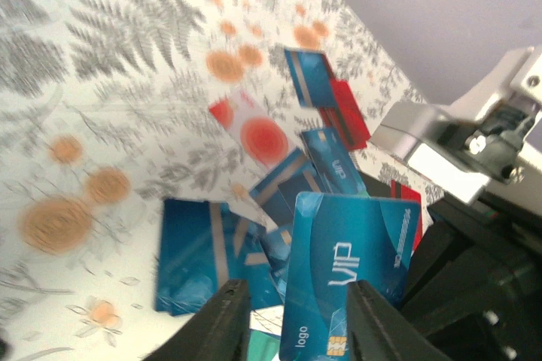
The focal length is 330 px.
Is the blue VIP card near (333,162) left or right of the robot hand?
Should be right.
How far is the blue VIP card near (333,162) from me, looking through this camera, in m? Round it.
Close to 0.37m.
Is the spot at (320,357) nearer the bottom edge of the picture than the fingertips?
Yes.
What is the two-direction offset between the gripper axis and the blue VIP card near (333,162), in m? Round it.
It's 0.04m right and 0.07m down.
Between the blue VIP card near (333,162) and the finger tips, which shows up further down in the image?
In the image, the finger tips appear further down.
